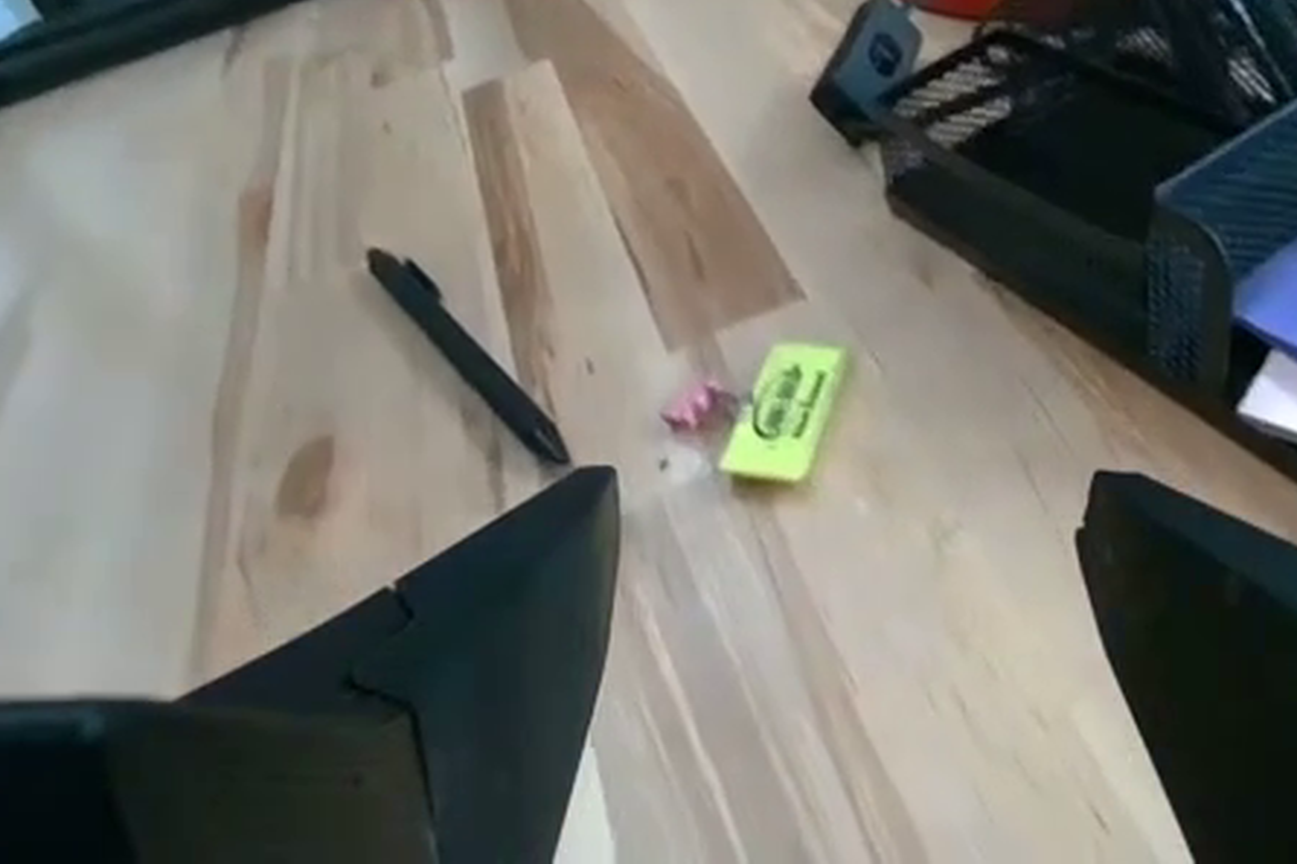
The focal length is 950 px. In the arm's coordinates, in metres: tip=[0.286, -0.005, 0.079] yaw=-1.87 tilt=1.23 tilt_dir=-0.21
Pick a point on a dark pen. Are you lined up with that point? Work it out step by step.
Dark pen: at (399, 277)
Where the gripper would land if lowered vertically: (955, 826)
Gap right in the image ≈ -0.166 m
Gap up in the image ≈ 0.195 m
Image right, in the arm's axes = (cos(yaw), sin(yaw)) = (cos(-1.87), sin(-1.87)) = (-0.295, -0.956)
Image up, in the arm's axes = (-sin(yaw), cos(yaw)) = (0.956, -0.295)
Move = gap right · image right + gap up · image up = -0.166 · (-0.295, -0.956) + 0.195 · (0.956, -0.295) = (0.235, 0.101) m
Goal = tip + move = (0.286, -0.005) + (0.235, 0.101) = (0.521, 0.096) m
Length of the move = √(0.235² + 0.101²) = 0.256 m
Lined up (within 0.02 m)? 0.256 ≥ 0.02, so no
